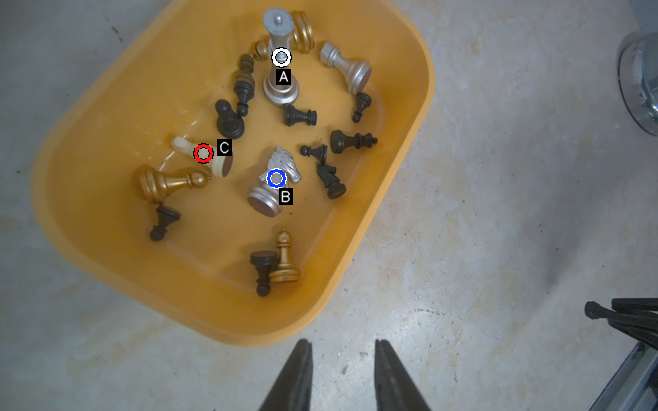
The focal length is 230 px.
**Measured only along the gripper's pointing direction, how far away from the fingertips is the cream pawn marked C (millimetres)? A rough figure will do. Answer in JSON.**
{"answer_mm": 108}

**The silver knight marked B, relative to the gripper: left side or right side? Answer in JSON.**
{"answer": "left"}

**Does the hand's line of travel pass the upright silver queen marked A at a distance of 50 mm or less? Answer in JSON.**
{"answer": false}

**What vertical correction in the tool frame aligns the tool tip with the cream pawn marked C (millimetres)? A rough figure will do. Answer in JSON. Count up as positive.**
{"up_mm": 48}

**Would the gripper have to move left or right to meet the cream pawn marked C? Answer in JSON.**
{"answer": "left"}

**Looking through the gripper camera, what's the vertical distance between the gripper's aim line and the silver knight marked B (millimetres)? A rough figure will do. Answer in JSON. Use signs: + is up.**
{"up_mm": 28}

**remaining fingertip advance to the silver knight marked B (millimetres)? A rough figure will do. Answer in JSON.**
{"answer_mm": 113}

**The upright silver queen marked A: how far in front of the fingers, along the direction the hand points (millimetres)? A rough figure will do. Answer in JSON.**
{"answer_mm": 131}

